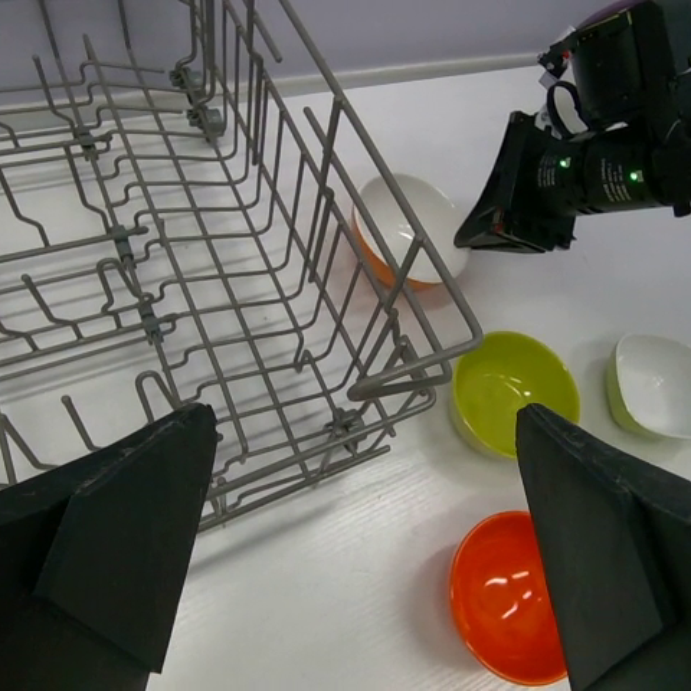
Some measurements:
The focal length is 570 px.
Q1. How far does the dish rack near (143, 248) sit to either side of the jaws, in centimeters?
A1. 19.5 centimeters left

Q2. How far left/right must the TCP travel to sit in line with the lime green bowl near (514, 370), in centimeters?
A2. 12.0 centimeters right

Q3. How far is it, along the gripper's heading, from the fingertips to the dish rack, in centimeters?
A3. roughly 27.6 centimeters

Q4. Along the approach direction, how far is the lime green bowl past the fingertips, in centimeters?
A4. roughly 22.5 centimeters

